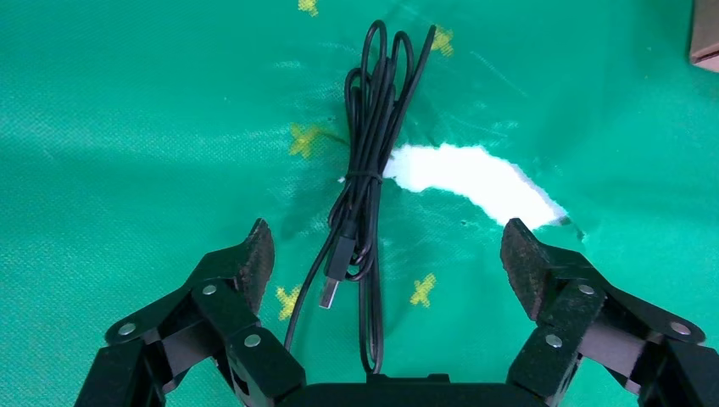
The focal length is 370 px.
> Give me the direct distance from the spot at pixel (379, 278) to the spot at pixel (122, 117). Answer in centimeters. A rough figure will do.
13
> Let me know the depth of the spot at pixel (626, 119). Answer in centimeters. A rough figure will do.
20
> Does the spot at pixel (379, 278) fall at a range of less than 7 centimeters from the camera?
no
